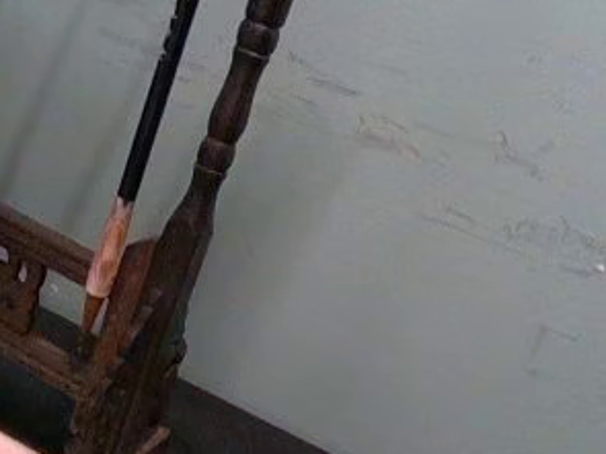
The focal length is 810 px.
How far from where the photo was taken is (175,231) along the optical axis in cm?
28.1

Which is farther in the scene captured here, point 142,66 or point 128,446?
point 142,66

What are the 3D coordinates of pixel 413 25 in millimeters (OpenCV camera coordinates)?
(50, -90, 381)

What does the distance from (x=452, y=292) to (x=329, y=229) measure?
0.069 m

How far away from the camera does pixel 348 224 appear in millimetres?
406

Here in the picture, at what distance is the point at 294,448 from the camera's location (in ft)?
1.368

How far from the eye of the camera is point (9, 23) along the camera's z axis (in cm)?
43.7

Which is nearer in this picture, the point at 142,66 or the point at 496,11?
the point at 496,11

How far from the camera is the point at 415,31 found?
0.381 m

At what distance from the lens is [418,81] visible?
15.15 inches

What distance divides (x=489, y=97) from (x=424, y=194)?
53mm

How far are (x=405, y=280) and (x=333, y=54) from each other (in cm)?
11.3

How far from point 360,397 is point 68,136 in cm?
20.9

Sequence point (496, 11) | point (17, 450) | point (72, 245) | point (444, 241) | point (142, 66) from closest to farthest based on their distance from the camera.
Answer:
1. point (72, 245)
2. point (17, 450)
3. point (496, 11)
4. point (444, 241)
5. point (142, 66)

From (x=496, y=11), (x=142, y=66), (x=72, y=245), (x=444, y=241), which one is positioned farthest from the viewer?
(x=142, y=66)

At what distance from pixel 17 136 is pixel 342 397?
226 mm

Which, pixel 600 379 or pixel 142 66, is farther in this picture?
pixel 142 66

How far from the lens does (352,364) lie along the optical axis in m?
0.418

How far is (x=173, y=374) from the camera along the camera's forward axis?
13.21 inches

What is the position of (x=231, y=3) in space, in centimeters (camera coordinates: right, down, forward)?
(-3.5, -10.6, 40.4)

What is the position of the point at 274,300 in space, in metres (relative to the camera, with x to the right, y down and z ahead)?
(-0.015, 0.039, 0.423)

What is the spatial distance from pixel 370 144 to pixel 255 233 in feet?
0.244

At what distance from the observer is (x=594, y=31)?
362mm
